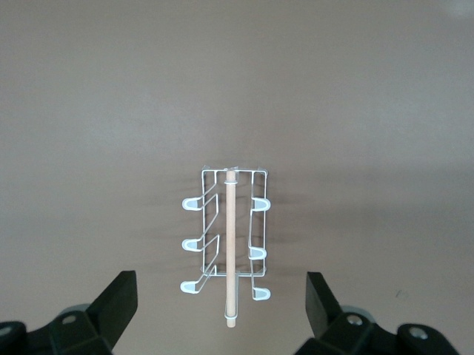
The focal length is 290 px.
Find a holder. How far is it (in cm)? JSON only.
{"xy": [227, 235], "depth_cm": 43.4}
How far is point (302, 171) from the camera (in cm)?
59.3
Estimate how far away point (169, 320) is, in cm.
64.1
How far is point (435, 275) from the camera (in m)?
0.617
